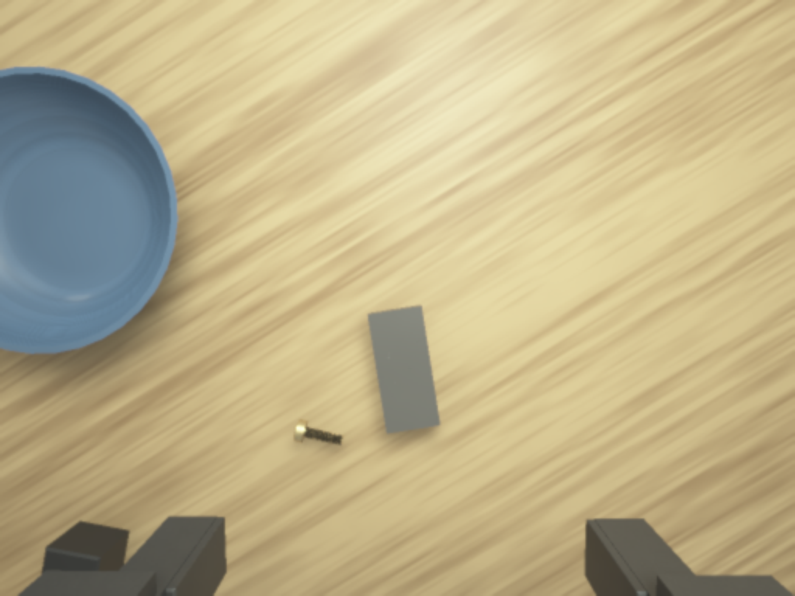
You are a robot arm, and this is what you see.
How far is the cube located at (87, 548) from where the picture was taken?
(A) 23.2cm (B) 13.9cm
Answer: (A)
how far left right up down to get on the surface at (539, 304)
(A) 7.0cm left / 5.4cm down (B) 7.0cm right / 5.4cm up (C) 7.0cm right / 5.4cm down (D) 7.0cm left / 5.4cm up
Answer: (B)
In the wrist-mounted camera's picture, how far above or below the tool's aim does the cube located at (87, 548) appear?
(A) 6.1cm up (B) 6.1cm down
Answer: (B)
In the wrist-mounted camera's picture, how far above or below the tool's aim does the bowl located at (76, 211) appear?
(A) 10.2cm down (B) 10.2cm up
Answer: (B)
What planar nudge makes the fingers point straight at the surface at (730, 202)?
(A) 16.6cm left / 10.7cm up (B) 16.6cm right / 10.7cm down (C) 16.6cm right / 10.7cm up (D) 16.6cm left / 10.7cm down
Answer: (C)
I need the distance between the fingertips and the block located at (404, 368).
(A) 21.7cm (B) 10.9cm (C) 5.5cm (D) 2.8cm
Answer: (B)
